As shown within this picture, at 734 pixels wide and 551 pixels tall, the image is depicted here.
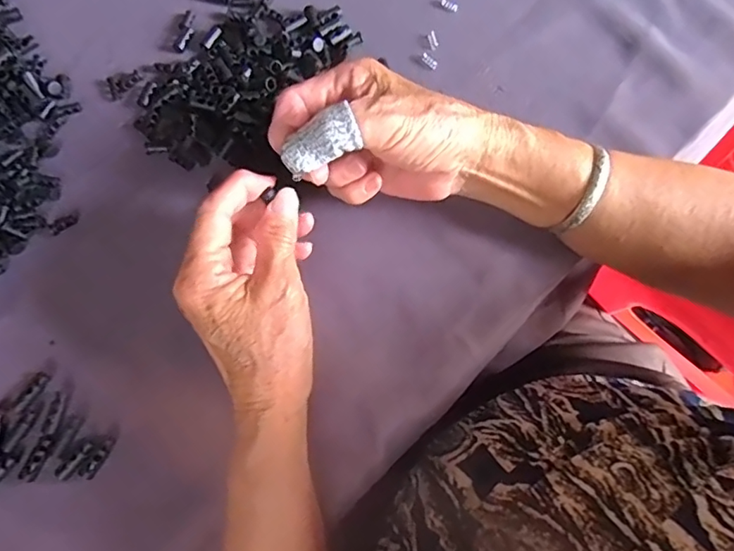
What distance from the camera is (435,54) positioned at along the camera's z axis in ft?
1.26

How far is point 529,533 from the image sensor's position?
0.842 feet

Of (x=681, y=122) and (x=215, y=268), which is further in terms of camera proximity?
(x=681, y=122)

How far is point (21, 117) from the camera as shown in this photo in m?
0.37

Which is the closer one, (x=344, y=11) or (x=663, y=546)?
(x=663, y=546)

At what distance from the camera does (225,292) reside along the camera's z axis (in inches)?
10.42

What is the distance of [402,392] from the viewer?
31.9cm

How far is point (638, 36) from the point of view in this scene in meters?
0.39

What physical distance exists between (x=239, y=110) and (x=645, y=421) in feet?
1.04

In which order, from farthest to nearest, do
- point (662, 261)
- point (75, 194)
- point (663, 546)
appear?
point (75, 194), point (662, 261), point (663, 546)

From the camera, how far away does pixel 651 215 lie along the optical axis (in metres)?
0.30

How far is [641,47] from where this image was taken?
38.7 cm

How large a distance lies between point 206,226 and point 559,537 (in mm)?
229

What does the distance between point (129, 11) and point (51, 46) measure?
0.208 feet

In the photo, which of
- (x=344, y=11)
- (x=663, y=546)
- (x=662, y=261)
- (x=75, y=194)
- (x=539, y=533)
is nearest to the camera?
(x=663, y=546)

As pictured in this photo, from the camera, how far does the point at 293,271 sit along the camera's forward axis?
0.28 m

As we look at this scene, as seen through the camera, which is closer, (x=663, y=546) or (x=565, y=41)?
(x=663, y=546)

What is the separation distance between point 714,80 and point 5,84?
502mm

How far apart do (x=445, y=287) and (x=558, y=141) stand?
0.359 feet

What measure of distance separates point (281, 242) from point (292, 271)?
1.6 cm

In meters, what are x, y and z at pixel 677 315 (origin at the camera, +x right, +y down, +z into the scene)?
(0.226, 0.029, 0.381)

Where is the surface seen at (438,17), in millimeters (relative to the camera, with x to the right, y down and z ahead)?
(54, -194, 394)

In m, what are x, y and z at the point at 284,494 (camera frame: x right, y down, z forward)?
(-0.042, 0.110, 0.265)
